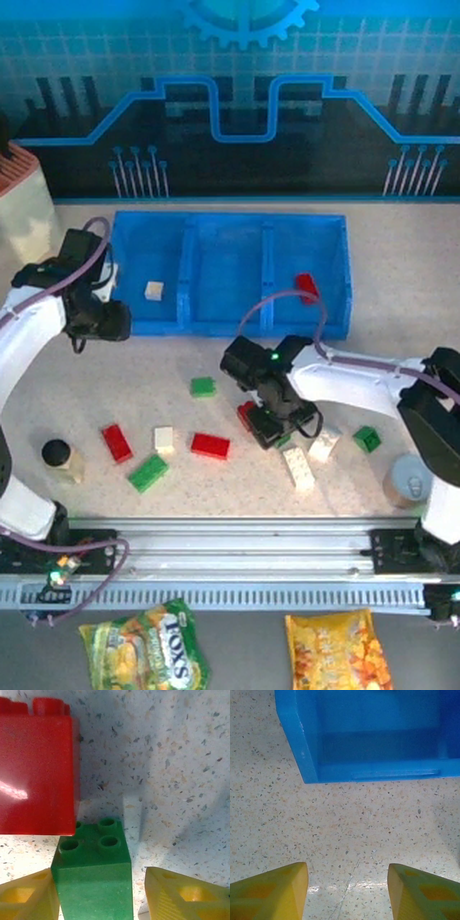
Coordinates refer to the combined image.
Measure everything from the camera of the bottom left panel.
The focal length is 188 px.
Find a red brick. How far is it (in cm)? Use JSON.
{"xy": [23, 771], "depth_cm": 5.6}
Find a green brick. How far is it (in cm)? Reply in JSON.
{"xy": [93, 877], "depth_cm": 7.6}
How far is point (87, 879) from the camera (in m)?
0.077
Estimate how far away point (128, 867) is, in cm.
7.3
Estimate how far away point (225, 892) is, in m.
0.064
